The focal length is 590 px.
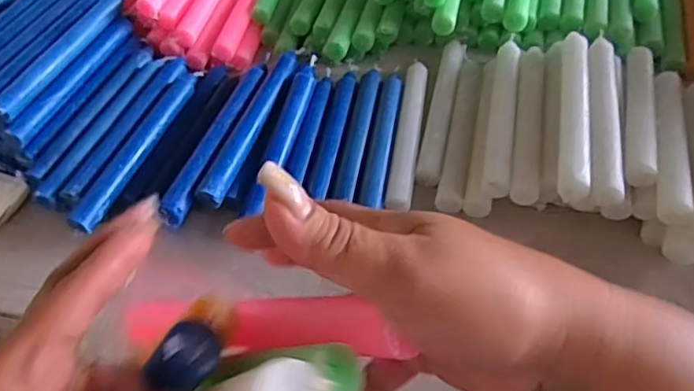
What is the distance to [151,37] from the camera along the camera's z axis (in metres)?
0.644

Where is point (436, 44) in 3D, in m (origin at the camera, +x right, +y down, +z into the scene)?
(0.099, -0.168, 0.652)

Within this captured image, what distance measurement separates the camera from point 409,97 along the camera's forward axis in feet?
1.881

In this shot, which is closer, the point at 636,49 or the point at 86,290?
the point at 86,290

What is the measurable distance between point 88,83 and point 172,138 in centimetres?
11.9

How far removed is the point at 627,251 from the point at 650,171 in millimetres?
65

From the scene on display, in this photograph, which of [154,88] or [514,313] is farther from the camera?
[154,88]

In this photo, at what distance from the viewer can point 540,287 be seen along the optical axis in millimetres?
188

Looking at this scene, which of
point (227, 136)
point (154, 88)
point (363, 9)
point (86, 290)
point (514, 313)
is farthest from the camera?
point (363, 9)

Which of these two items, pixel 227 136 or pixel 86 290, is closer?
pixel 86 290

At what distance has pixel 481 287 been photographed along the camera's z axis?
18.3 centimetres

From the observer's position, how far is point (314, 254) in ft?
0.606

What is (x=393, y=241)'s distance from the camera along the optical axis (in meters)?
0.187

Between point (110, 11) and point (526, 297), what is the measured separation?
0.583 metres

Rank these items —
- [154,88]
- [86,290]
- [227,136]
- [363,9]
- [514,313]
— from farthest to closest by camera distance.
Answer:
[363,9] → [154,88] → [227,136] → [86,290] → [514,313]

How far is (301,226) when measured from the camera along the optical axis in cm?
18.4

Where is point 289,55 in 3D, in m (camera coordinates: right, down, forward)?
(-0.060, -0.144, 0.599)

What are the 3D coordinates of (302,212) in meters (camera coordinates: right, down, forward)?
(-0.014, 0.005, 0.185)

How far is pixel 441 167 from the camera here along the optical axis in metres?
0.508

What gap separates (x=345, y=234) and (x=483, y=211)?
1.025ft

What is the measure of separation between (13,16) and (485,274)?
24.54 inches

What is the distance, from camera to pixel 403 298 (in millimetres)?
181

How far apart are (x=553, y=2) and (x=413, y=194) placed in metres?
0.297
